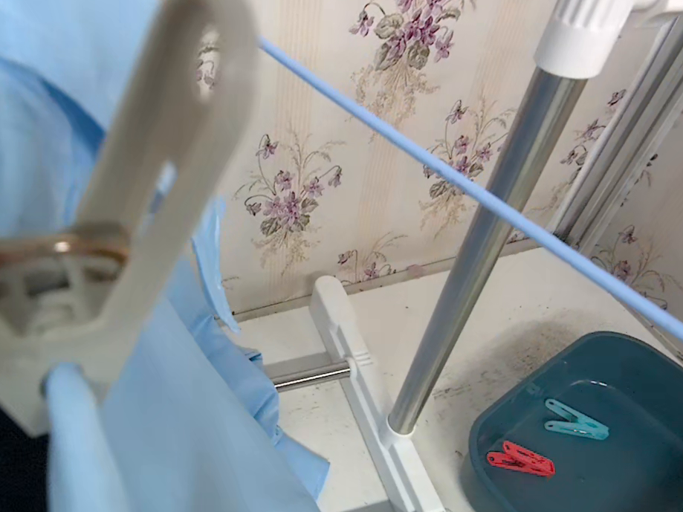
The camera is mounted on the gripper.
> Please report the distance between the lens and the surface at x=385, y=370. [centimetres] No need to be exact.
57 cm
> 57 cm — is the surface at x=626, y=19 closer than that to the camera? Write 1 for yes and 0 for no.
1
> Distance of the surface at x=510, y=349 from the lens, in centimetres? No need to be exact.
63 cm
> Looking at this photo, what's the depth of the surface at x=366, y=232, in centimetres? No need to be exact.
65 cm
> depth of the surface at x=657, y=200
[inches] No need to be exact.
29 in
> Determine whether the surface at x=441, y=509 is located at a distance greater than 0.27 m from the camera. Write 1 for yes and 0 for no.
1
